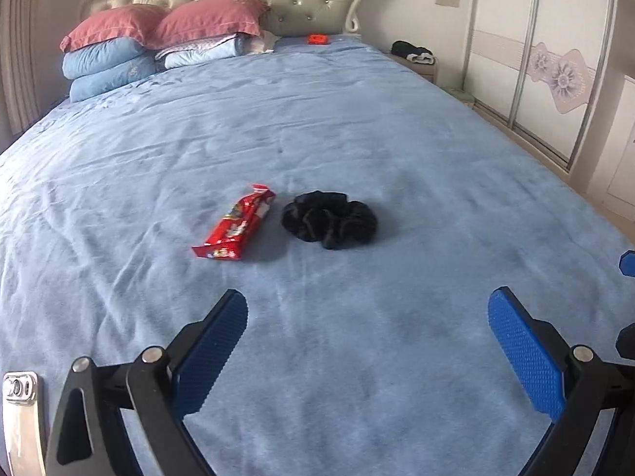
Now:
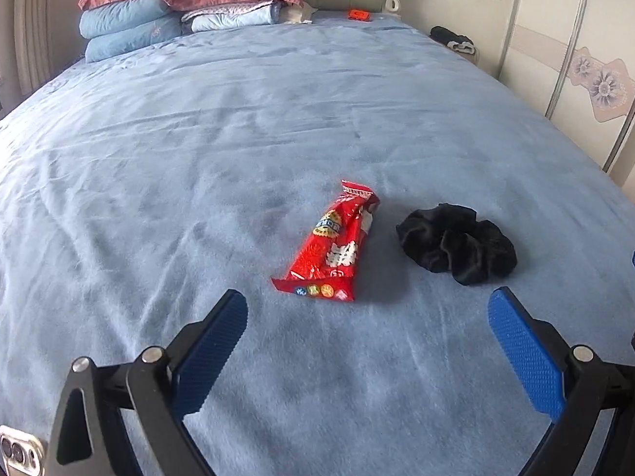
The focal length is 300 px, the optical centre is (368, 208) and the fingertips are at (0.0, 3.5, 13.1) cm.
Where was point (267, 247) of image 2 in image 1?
[198, 233]
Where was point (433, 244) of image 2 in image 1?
[300, 219]
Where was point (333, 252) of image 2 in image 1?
[233, 229]
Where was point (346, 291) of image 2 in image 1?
[234, 251]
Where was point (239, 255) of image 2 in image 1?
[180, 238]
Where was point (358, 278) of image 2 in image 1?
[249, 246]
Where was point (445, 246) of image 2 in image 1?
[306, 219]
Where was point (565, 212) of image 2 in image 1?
[461, 194]
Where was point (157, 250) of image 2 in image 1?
[129, 242]
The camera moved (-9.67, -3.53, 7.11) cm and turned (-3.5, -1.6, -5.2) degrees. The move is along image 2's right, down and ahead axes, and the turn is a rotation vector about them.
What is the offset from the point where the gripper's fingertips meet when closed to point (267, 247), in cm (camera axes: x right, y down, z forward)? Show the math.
In image 1: (198, 233)
Lens distortion: too large to triangulate
Depth by eye ≈ 20.9 cm
Right of the camera ≈ -7.3 cm
Down from the camera ≈ 2.9 cm
Offset = (right, down, depth) − fingertips = (-7.3, 2.9, 20.9) − (0.0, 3.5, 13.1) = (-7.3, -0.6, 7.8) cm
Between the fingers? no
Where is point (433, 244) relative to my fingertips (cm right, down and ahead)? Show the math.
In image 1: (300, 219)
Lens distortion: small
Without the rotation = (300, 219) rotated by (3.5, 1.6, 5.2) degrees = (309, 195)
Parallax in x = 309 − 433 = -124 px
Pixels from centre = 309 − 368 = -59 px
Depth = (focal length × move right − pixels from centre × move ahead) / parallax = (300 × (-9.67) − (-59) × 7.11) / (-124) = (-2901 − (-419.49)) / (-124) = -2481.51 / (-124) = 20.0 cm
Right of the camera = (x − centre x) × depth / focal length = (433 − 368) × 20.0 / 300 = 4.3 cm
Down from the camera = (y − centre y) × depth / focal length = (244 − 208) × 20.0 / 300 = 2.4 cm
Offset = (right, down, depth) − fingertips = (4.3, 2.4, 20.0) − (0.0, 3.5, 13.1) = (4.3, -1.1, 6.9) cm
Between the fingers? no
